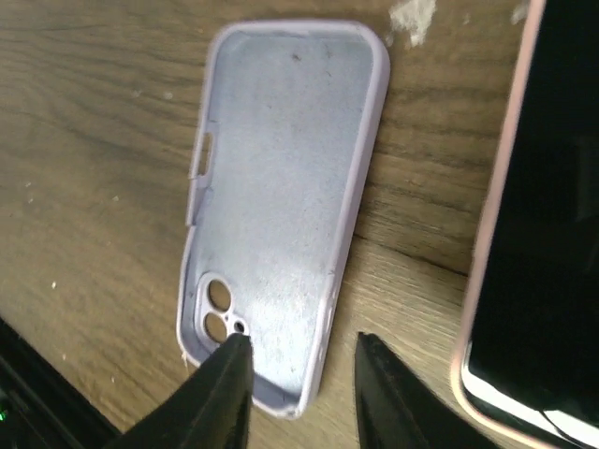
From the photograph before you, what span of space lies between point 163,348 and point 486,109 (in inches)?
7.65

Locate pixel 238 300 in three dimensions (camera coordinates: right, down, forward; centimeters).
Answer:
(-2.8, 3.5, 17.0)

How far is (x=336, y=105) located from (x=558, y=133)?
70 millimetres

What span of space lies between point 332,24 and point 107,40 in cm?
14.9

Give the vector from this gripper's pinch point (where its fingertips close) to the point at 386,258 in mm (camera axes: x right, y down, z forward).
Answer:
(30, -22, 36)

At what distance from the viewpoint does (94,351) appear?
0.806 ft

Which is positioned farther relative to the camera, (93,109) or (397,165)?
(93,109)

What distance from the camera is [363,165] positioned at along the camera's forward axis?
12.6 cm

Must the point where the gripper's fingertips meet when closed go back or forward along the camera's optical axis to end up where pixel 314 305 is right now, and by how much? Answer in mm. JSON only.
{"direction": "forward", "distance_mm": 52}

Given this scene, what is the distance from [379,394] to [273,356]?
96 mm

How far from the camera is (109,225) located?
0.221 meters

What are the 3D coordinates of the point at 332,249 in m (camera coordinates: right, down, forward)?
(0.013, 0.009, 0.134)

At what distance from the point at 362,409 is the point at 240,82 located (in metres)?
0.133

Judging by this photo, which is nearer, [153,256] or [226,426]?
[226,426]

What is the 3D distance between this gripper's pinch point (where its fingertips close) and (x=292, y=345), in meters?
0.063

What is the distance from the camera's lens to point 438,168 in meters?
0.118

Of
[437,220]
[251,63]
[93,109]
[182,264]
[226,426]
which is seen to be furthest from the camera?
[93,109]

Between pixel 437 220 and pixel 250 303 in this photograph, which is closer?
pixel 437 220

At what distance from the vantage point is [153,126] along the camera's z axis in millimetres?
191

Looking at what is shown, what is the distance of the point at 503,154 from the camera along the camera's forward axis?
0.320 feet

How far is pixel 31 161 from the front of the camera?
0.268 m

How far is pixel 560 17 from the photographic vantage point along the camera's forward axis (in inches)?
3.49

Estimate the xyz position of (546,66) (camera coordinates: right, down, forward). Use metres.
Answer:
(0.063, -0.040, 0.091)

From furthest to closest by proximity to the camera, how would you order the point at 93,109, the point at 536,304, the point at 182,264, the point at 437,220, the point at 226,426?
the point at 93,109 → the point at 182,264 → the point at 437,220 → the point at 536,304 → the point at 226,426

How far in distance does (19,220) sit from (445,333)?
1.057 ft

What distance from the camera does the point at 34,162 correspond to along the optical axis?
0.873 ft

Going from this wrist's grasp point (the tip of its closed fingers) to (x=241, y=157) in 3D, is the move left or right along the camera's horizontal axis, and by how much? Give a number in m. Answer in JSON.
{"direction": "left", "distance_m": 0.027}
